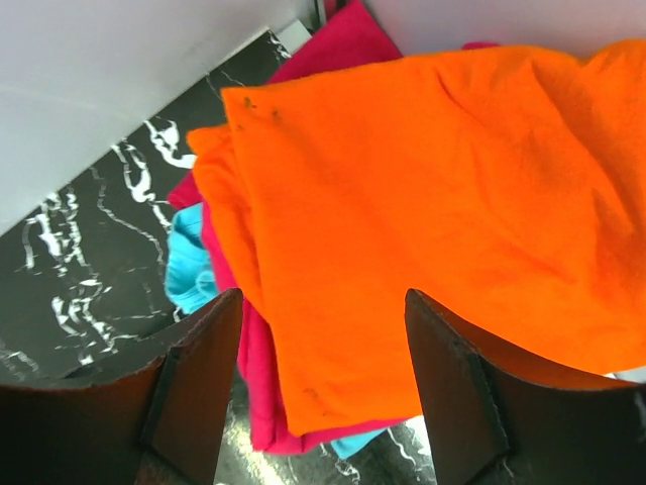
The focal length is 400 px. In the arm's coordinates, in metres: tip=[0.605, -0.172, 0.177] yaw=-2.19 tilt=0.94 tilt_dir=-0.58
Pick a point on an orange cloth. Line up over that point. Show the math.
Orange cloth: pixel (476, 177)
Spot straight below the gripper: (332, 291)
Error right in the image ~ 0.077 m
Error up in the image ~ 0.059 m
Image right, in the arm's axes = (cos(yaw), sin(yaw)) = (cos(-2.19), sin(-2.19)) = (-0.580, -0.814)
Image up, in the arm's axes = (-sin(yaw), cos(yaw)) = (0.814, -0.580)
Move = error right * image right + error up * image up = 0.077 * (-0.580, -0.814) + 0.059 * (0.814, -0.580) = (0.003, -0.097) m
Target = tip + move = (0.605, -0.172) + (0.003, -0.097) = (0.608, -0.269) m
Length of the move = sqrt(0.003**2 + (-0.097)**2) = 0.097 m
Lined up before moving (within 0.02 m)? 0.097 >= 0.02, so no
